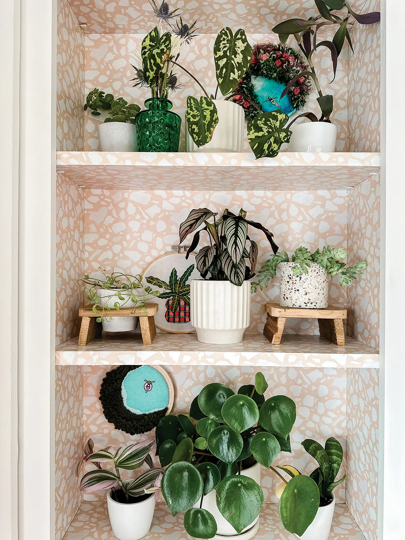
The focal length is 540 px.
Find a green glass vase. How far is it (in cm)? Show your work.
Pixel: (157, 127)
Edge pixels: (157, 98), (158, 151)
Span in pixels = √((158 - 157)² + (151 - 98)²) = 53 px
Actual span ≈ 11.7 cm
Depth = focal length × actual span / span in pixels = 540 × 11.7 / 53 = 119.2 cm
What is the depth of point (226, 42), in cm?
111.0
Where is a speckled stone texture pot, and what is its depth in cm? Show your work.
Pixel: (303, 287)
Edge pixels: (279, 282), (328, 291)
Span in pixels = √((328 - 279)² + (291 - 282)²) = 50 px
Actual span ≈ 11.1 cm
Depth = focal length × actual span / span in pixels = 540 × 11.1 / 50 = 119.9 cm
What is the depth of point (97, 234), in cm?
141.9
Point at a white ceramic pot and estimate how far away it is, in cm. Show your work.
Pixel: (220, 310)
Edge pixels: (210, 280), (230, 343)
Span in pixels = √((230 - 210)² + (343 - 280)²) = 66 px
Actual span ≈ 14.6 cm
Depth = focal length × actual span / span in pixels = 540 × 14.6 / 66 = 119.5 cm
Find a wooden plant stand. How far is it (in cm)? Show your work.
Pixel: (322, 316)
Edge pixels: (267, 320), (342, 323)
Span in pixels = √((342 - 267)² + (323 - 320)²) = 75 px
Actual span ≈ 16.9 cm
Depth = focal length × actual span / span in pixels = 540 × 16.9 / 75 = 121.7 cm
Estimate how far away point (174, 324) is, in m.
1.40
